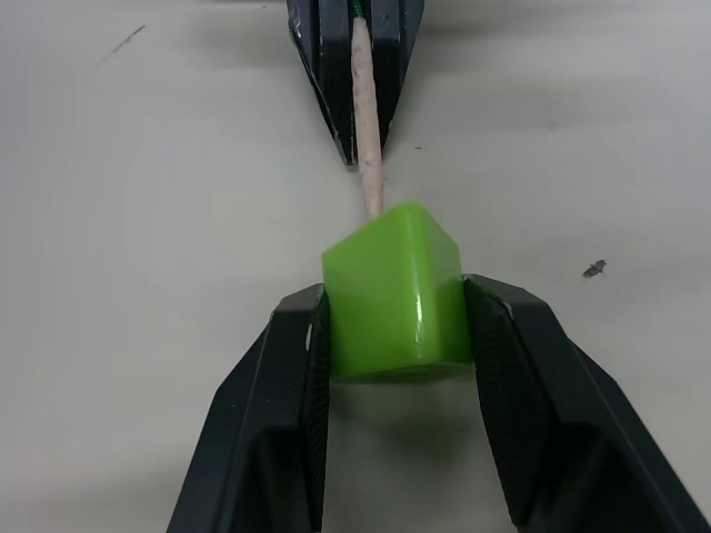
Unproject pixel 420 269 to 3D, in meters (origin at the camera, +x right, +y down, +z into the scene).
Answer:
(0.012, 0.001, 0.078)

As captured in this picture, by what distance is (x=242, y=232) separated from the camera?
108 mm

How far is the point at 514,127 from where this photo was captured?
0.409 feet

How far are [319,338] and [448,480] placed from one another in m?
0.039

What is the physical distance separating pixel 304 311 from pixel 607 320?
72 mm

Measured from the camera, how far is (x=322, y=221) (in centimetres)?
11.0

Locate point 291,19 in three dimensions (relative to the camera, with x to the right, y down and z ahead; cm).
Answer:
(-1.7, -6.5, 11.4)

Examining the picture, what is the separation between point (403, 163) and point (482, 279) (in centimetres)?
4.1

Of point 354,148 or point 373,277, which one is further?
point 354,148

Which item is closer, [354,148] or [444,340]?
[444,340]

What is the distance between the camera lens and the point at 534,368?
64mm

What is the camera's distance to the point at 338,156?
119 millimetres

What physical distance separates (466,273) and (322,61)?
0.064 metres

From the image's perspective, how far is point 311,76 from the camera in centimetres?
11.2

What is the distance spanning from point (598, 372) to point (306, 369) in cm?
4.3

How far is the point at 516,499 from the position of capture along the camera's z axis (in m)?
0.069

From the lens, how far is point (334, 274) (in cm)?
9.3

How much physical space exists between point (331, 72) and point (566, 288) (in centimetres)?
7.9

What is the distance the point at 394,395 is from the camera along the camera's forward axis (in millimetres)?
93

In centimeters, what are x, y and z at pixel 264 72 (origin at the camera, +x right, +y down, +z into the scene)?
(-2.7, -5.7, 13.0)
